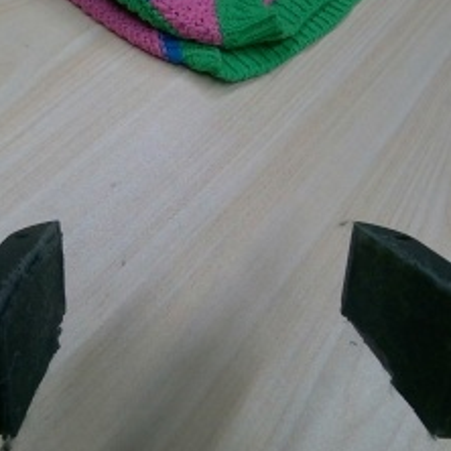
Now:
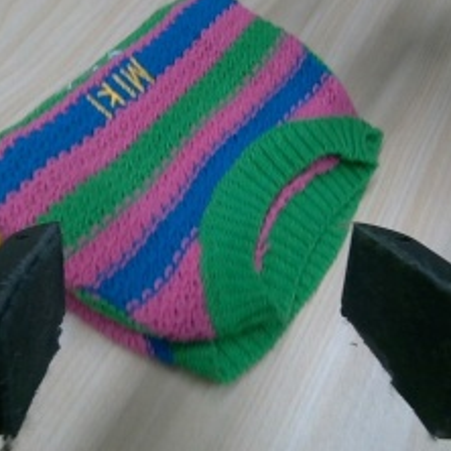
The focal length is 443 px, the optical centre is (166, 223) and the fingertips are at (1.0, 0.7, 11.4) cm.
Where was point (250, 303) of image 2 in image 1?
[255, 18]
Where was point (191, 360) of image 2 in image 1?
[198, 57]
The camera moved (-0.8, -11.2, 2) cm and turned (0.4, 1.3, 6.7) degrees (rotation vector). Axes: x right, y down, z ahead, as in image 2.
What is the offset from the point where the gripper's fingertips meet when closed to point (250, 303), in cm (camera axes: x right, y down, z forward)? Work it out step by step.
In image 1: (255, 18)
Lens distortion: small
With the camera's turn undone = (255, 18) rotated by (-0.4, -1.3, -6.7) degrees = (220, 14)
Disparity in y = 14 - 303 = -289 px
Pixels from centre = 14 - 223 = -209 px
Depth = (focal length * move down - pixels from centre * move ahead) / disparity = (443 * (-11.2) - (-209) * 2) / (-289) = (-4961.6 - (-418)) / (-289) = -4543.6 / (-289) = 15.7 cm
Right of the camera = (x - centre x) * depth / focal length = (250 - 166) * 15.7 / 443 = 3.0 cm
Down from the camera = (y - centre y) * depth / focal length = (303 - 223) * 15.7 / 443 = 2.8 cm
Offset = (right, down, depth) - fingertips = (3.0, 2.8, 15.7) - (1.0, 0.7, 11.4) = (2.0, 2.1, 4.3) cm
Is that point where the fingertips would close? no
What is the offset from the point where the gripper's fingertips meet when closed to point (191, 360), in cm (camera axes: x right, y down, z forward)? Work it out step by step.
In image 1: (198, 57)
Lens distortion: small
With the camera's turn undone = (198, 57) rotated by (-0.4, -1.3, -6.7) degrees = (169, 59)
Disparity in y = 59 - 360 = -301 px
Pixels from centre = 59 - 223 = -164 px
Depth = (focal length * move down - pixels from centre * move ahead) / disparity = (443 * (-11.2) - (-164) * 2) / (-301) = (-4961.6 - (-328)) / (-301) = -4633.6 / (-301) = 15.4 cm
Right of the camera = (x - centre x) * depth / focal length = (191 - 166) * 15.4 / 443 = 0.9 cm
Down from the camera = (y - centre y) * depth / focal length = (360 - 223) * 15.4 / 443 = 4.8 cm
Offset = (right, down, depth) - fingertips = (0.9, 4.8, 15.4) - (1.0, 0.7, 11.4) = (-0.1, 4.1, 4.0) cm
Is that point where the fingertips would close? no
